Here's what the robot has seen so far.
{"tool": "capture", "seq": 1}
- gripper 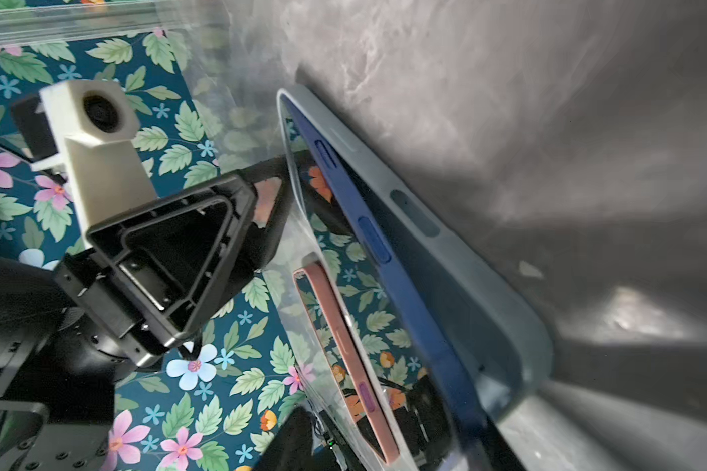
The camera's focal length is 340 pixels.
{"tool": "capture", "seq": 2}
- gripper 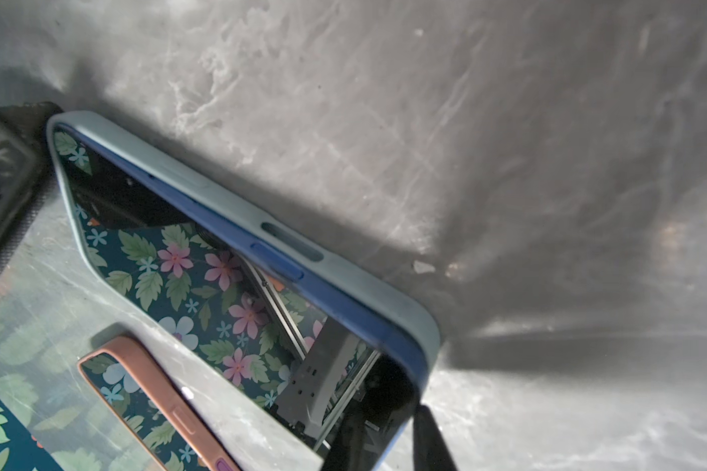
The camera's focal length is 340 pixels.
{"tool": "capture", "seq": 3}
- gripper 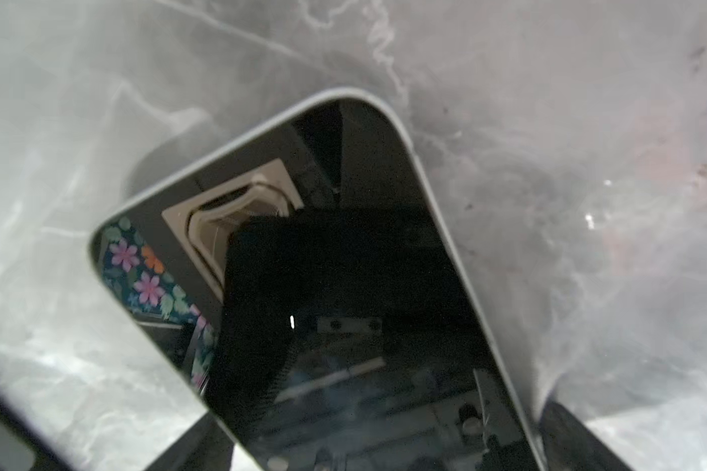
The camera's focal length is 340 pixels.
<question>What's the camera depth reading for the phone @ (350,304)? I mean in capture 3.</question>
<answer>Roughly 8.1 cm.</answer>
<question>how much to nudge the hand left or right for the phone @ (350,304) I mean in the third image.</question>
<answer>Left 0.7 cm.</answer>
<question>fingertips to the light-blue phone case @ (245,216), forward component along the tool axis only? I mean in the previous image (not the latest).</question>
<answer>Roughly 3.3 cm.</answer>
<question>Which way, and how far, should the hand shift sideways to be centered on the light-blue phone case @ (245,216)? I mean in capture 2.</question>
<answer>Left 4.1 cm.</answer>
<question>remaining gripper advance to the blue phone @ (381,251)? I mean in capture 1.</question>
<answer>Roughly 2.0 cm.</answer>
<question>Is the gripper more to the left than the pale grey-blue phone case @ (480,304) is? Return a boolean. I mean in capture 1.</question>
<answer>True</answer>
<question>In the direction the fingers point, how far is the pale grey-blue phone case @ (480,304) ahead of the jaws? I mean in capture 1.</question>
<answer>Roughly 0.6 cm.</answer>
